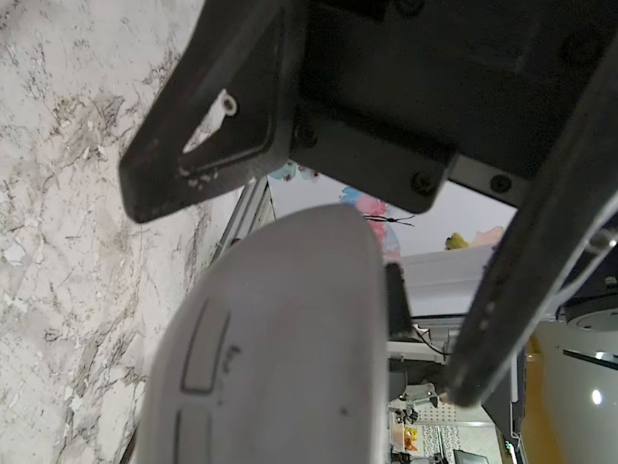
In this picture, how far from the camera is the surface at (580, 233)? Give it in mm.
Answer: 93 millimeters, roughly.
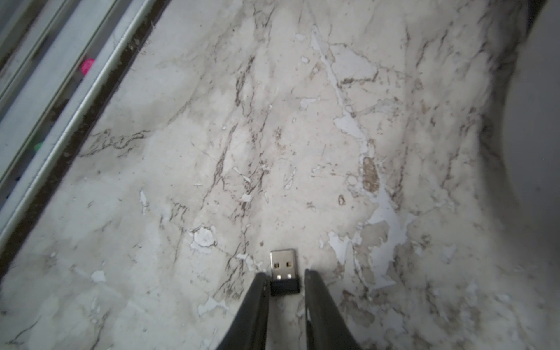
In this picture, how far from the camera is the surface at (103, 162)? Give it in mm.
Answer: 112 millimeters, roughly.
